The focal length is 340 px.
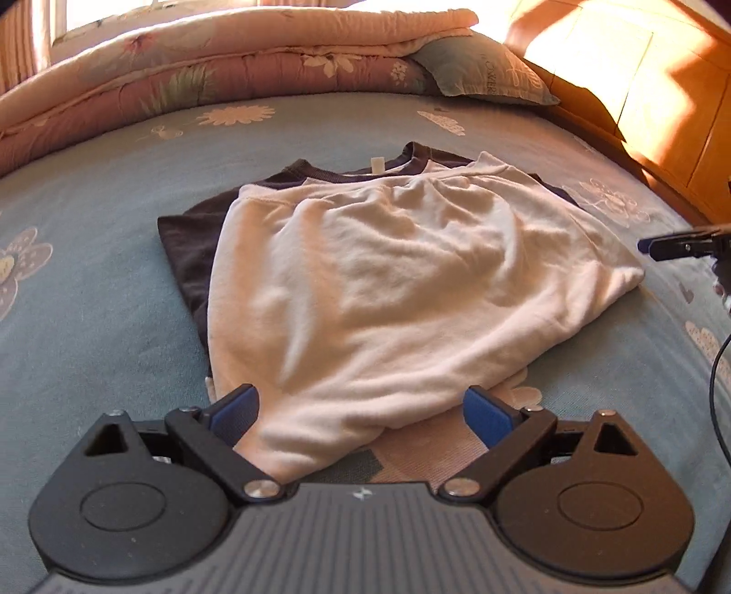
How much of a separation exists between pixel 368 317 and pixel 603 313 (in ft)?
0.74

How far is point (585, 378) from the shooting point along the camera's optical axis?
211 mm

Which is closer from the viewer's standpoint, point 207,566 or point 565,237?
point 207,566

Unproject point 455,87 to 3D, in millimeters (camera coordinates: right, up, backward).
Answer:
(223, 530, -668)

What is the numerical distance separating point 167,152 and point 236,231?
29.9 centimetres

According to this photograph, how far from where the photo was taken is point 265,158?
15.42 inches

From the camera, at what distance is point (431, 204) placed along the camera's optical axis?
0.30m

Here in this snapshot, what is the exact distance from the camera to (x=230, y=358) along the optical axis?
179 millimetres

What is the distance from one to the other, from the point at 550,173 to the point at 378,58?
1.738 feet

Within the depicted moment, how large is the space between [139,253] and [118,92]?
55.5cm

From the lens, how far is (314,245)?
0.25m

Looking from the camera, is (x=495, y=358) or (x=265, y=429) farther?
(x=495, y=358)

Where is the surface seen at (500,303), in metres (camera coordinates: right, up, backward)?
(0.110, 0.004, -0.256)

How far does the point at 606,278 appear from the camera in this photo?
29.0 cm

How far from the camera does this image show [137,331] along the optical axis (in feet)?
0.66

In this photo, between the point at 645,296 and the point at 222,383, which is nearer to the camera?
the point at 222,383

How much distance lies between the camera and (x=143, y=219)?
0.941 ft
